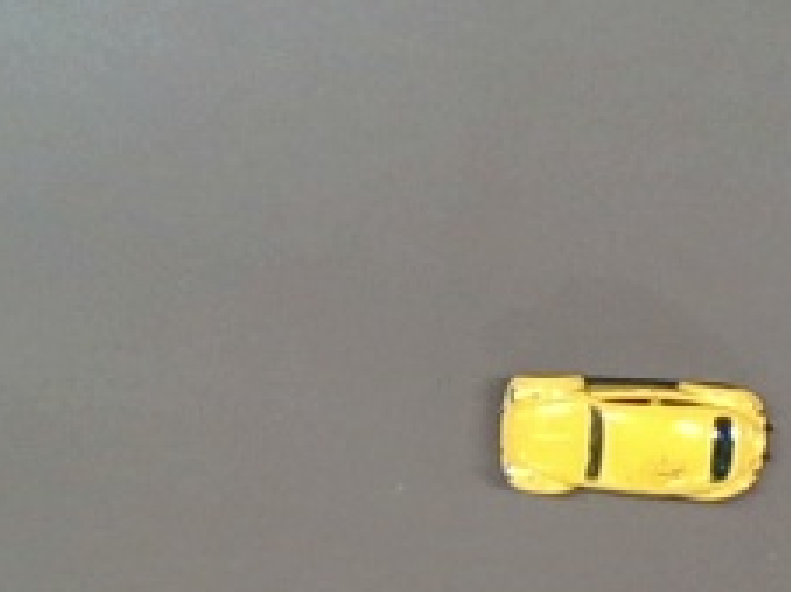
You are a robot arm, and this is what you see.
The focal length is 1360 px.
How wide do my fingers need to spread to hold the yellow car at <607, 436>? 4 centimetres
So how long's the yellow car at <607, 436>? 10 centimetres
How far off is the yellow car at <607, 436> from whoever took this picture? 53 centimetres
